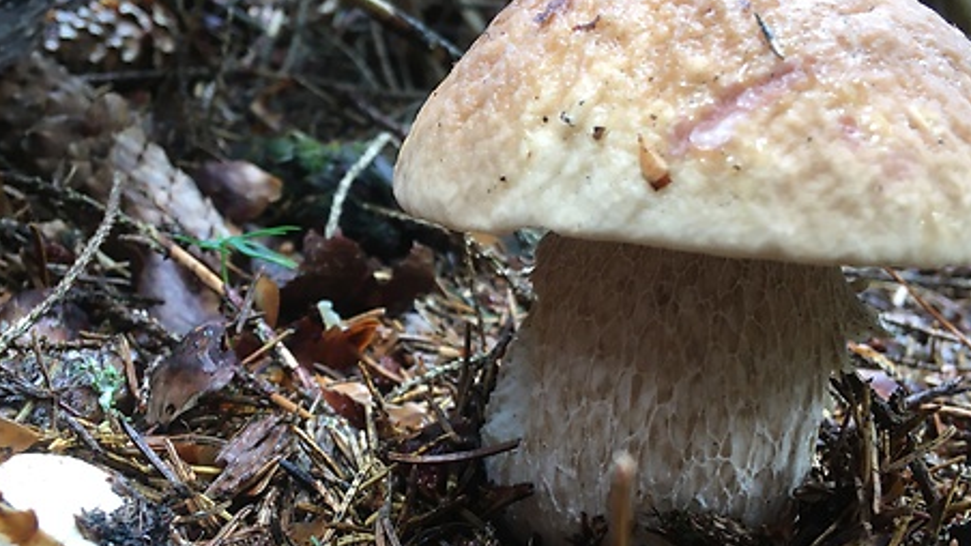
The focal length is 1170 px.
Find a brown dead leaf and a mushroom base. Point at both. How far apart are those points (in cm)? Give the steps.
Brown dead leaf: at (190, 375), depth ≈ 22.3 cm
Mushroom base: at (664, 390), depth ≈ 19.3 cm
Gap in the image plane ≈ 8.5 cm
Depth gap = 22.3 - 19.3 = 3.0 cm
Distance = sqrt(gap in the image plane^2 + depth gap^2) = sqrt(8.5^2 + 3.0^2) = 9.0 cm
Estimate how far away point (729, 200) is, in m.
0.155
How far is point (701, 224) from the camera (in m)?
0.154
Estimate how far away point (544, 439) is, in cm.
20.3
